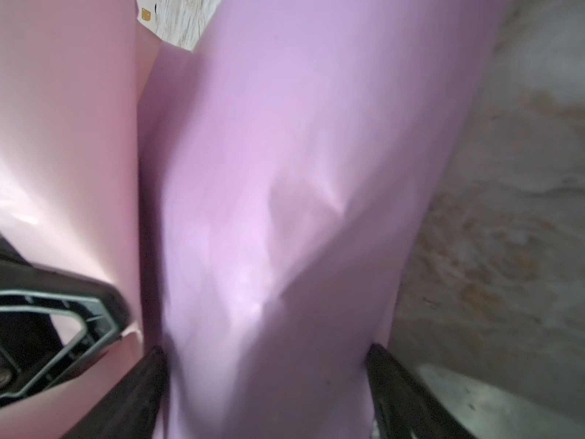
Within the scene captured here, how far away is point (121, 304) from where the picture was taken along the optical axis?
8.2 cm

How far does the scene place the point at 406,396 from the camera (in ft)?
0.242

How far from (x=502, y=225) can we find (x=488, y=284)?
0.017 metres

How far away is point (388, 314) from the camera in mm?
98

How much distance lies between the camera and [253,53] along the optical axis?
0.194 ft

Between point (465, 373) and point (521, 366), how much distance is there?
0.014m

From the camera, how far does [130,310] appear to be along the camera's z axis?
8.3 centimetres

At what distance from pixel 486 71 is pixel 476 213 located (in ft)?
0.129

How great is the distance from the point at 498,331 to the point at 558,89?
61 millimetres

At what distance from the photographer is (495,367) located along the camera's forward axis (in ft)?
0.254

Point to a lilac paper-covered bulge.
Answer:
(282, 190)

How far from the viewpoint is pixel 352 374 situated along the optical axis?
3.60 inches

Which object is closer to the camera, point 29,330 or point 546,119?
point 546,119

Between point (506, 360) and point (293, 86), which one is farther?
point (506, 360)

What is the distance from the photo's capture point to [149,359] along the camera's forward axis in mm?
79

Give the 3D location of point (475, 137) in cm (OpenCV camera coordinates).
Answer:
(5.5, -2.3, 8.1)

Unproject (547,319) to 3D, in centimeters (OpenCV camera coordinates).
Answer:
(6.4, 2.4, 7.0)
